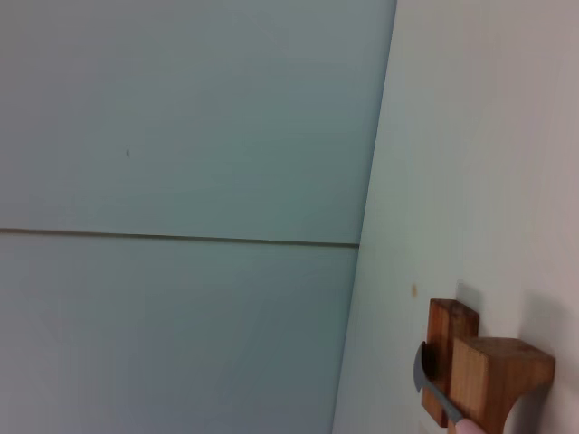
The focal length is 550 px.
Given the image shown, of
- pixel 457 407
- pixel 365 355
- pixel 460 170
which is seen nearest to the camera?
pixel 457 407

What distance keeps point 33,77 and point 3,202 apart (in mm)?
107

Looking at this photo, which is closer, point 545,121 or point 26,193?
point 545,121

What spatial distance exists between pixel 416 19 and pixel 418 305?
0.210 m

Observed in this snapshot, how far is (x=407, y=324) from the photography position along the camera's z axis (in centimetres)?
38.4

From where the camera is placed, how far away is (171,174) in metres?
0.469

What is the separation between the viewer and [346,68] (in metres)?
0.467

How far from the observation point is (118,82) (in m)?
0.448

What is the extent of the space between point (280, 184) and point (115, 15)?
0.619 ft

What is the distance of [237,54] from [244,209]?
0.131 meters

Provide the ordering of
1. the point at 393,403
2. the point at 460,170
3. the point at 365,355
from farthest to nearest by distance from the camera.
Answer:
the point at 365,355
the point at 393,403
the point at 460,170

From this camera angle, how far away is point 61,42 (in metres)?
0.437

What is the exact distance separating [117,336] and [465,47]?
376mm

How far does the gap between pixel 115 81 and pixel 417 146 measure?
0.247 meters

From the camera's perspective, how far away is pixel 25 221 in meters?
0.464

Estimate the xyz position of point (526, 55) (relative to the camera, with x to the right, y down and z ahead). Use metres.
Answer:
(0.108, -0.076, 0.258)

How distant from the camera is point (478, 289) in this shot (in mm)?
288

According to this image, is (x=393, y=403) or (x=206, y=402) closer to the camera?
(x=393, y=403)

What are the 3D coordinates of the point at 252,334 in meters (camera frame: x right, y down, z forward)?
(-0.040, 0.109, 0.514)

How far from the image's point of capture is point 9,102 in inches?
17.40

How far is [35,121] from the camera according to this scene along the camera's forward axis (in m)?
0.447

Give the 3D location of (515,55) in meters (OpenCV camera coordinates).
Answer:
(0.106, -0.079, 0.268)
